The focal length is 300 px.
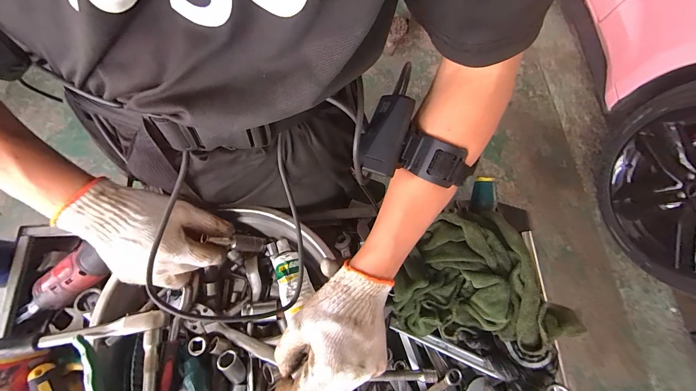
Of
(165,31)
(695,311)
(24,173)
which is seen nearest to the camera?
(165,31)

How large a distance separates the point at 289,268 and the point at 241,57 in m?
0.236

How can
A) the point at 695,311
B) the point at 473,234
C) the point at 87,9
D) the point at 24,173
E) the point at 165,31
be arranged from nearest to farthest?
1. the point at 87,9
2. the point at 165,31
3. the point at 24,173
4. the point at 473,234
5. the point at 695,311

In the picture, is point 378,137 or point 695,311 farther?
point 695,311

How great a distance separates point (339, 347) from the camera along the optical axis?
0.250 m

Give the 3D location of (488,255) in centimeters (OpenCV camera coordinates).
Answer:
(16.7, 7.1, 35.2)

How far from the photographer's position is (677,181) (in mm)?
956

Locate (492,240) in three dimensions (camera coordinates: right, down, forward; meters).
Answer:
(0.171, 0.053, 0.352)

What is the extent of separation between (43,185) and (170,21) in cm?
18.9

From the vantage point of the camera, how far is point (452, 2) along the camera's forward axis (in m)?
0.197

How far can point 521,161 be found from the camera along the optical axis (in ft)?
4.193

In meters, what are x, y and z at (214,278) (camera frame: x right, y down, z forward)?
(-0.167, 0.104, 0.372)

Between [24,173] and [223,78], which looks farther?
[24,173]

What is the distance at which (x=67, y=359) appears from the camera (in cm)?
36.4

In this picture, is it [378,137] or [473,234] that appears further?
[473,234]

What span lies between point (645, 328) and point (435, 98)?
1.457 meters

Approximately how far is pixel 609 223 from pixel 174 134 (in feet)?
4.946

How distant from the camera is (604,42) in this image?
43.65 inches

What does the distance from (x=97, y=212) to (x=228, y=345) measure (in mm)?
184

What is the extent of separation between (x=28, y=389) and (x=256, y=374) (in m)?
0.256

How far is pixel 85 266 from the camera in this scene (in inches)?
14.00

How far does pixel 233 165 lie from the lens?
26.5cm

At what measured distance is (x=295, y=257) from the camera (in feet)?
1.161
